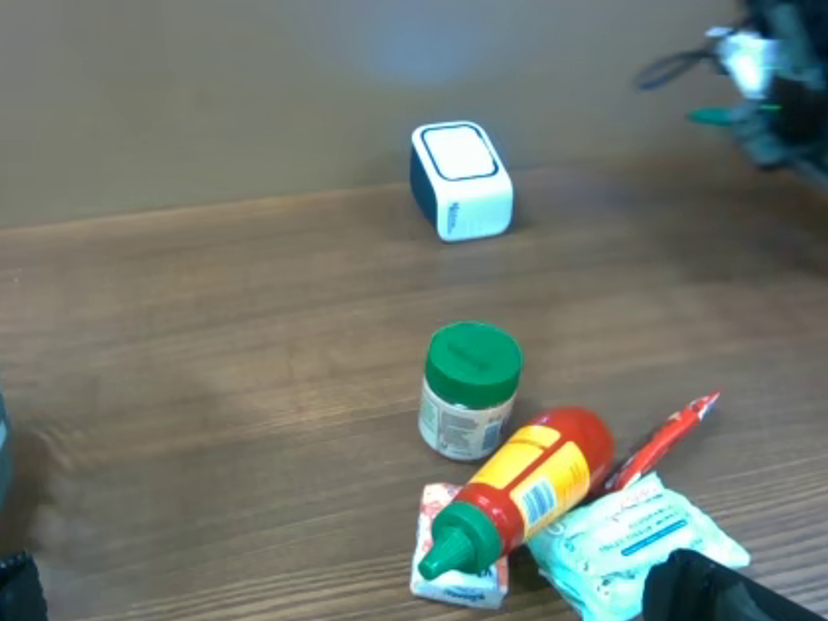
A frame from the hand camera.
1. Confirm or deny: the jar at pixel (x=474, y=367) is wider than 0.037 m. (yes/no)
yes
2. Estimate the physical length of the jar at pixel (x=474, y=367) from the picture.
Maybe 0.100 m.
